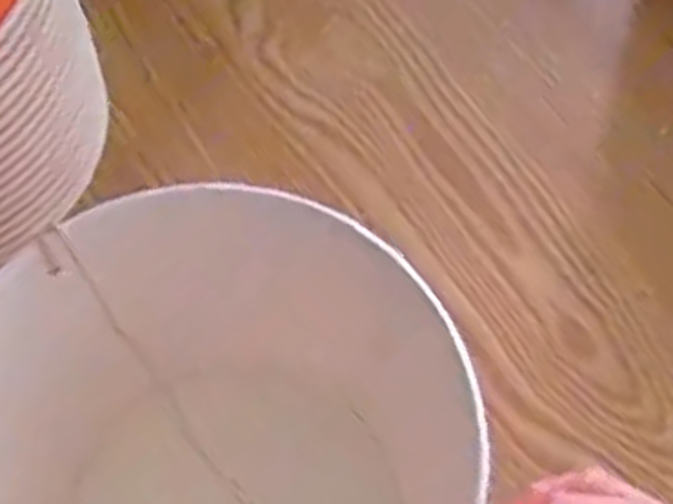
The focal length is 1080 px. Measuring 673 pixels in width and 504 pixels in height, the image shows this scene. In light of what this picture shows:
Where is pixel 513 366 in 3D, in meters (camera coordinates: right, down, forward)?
(0.076, 0.049, 0.463)

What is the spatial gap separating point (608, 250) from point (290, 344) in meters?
0.16

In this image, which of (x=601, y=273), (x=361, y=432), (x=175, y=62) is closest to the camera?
(x=361, y=432)

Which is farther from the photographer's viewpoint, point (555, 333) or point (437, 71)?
point (437, 71)

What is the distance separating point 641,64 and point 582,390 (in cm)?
17.3

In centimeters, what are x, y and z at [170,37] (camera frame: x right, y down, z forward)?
(-8.3, -10.7, 53.4)

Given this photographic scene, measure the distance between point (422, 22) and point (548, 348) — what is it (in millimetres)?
182

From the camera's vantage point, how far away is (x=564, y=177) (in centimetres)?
50.2

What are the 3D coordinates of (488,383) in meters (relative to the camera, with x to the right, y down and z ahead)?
(0.065, 0.055, 0.458)

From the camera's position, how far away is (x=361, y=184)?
0.50 meters

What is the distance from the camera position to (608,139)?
511mm

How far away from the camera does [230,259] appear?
16.87 inches

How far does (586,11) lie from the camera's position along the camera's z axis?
0.54 meters

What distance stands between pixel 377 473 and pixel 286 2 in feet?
0.81

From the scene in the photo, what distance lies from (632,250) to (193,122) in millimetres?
212

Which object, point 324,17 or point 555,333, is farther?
point 324,17

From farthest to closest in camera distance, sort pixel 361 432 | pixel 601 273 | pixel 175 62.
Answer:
1. pixel 175 62
2. pixel 601 273
3. pixel 361 432

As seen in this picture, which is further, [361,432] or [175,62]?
[175,62]

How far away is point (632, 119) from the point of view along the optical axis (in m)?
0.52

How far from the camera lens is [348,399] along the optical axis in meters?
0.43

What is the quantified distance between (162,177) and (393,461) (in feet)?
0.56

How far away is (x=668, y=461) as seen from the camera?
443mm

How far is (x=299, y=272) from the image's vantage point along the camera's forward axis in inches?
17.01
